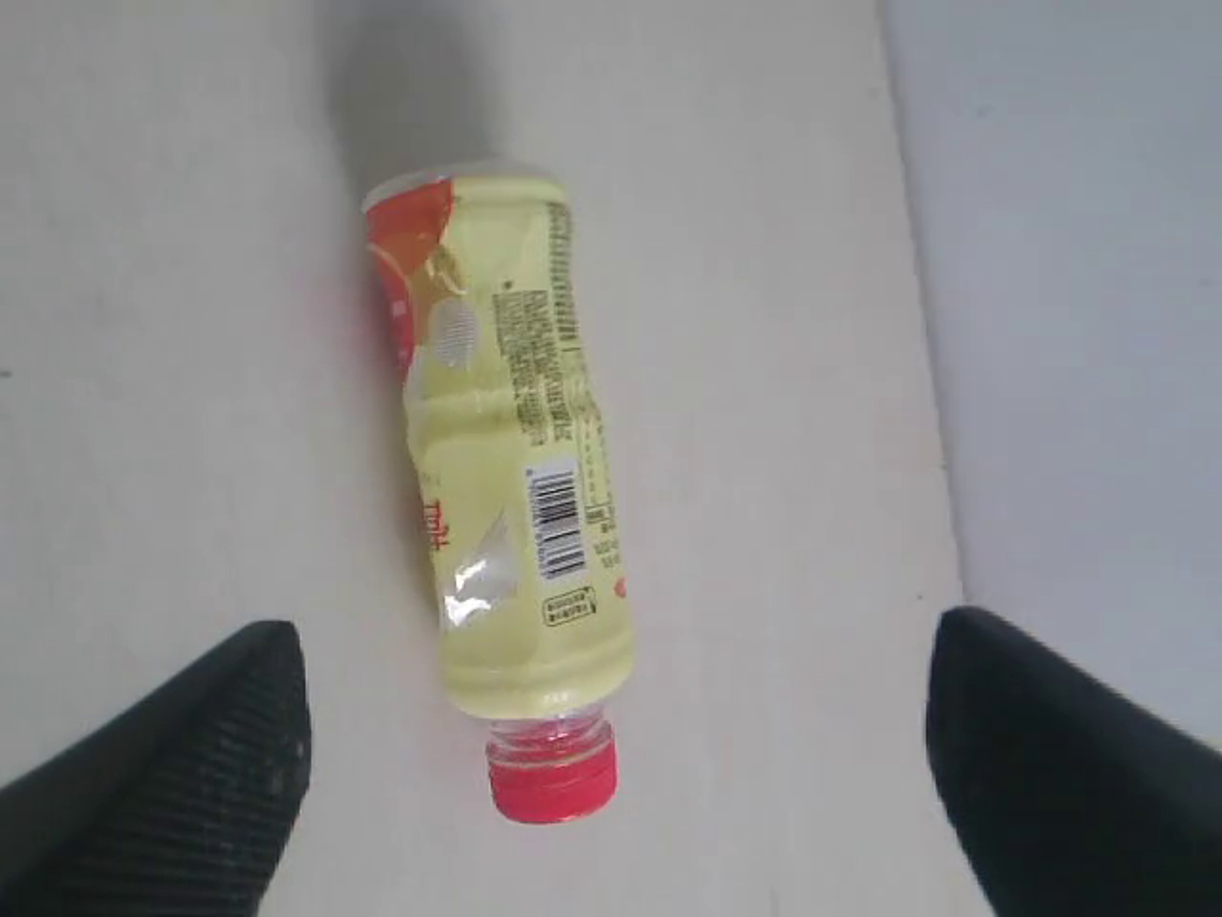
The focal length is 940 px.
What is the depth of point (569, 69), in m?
0.36
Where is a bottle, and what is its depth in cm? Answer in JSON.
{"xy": [506, 480], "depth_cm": 27.1}
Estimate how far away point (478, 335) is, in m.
0.27
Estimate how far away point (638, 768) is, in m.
0.36
